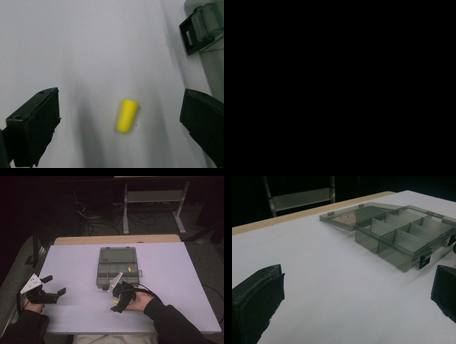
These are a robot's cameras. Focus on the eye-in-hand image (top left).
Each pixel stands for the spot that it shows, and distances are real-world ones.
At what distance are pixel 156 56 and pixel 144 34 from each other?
0.88 inches

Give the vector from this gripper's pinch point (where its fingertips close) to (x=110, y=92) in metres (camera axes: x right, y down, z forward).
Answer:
(-0.005, 0.001, 0.011)

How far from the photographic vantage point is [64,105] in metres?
0.12

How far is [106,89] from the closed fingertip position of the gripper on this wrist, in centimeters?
1.5

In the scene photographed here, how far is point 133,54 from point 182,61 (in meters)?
0.04

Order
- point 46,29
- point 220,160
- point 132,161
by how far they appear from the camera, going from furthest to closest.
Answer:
point 46,29
point 132,161
point 220,160

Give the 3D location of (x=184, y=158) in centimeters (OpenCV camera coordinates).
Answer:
(5.3, 5.5, 11.4)

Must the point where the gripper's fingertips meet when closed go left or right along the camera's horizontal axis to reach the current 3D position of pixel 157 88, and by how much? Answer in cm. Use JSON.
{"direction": "right", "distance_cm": 3.3}

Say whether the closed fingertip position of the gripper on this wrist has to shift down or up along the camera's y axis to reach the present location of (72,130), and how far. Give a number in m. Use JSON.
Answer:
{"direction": "down", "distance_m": 0.030}

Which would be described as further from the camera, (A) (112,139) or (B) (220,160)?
(A) (112,139)

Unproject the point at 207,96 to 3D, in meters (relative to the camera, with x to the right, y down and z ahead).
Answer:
(0.048, 0.006, 0.078)

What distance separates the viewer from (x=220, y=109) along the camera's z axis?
0.217 ft

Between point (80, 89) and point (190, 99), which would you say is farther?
point (80, 89)

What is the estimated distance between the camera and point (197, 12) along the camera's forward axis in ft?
0.35

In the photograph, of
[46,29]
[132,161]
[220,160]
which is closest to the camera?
[220,160]

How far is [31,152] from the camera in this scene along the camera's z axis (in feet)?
0.19

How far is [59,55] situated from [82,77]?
0.03m

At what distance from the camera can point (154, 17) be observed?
0.14 metres

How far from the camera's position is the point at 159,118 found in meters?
0.12

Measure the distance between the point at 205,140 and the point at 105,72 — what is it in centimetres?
8.2

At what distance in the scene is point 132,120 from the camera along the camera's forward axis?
0.365ft

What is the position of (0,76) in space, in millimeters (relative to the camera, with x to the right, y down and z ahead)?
(-97, -7, 127)

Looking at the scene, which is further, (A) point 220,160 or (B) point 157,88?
(B) point 157,88

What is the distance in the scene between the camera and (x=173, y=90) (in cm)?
12.5

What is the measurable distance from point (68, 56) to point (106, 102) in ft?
0.17

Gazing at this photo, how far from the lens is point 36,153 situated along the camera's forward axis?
63 millimetres

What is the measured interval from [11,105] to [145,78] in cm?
11.3
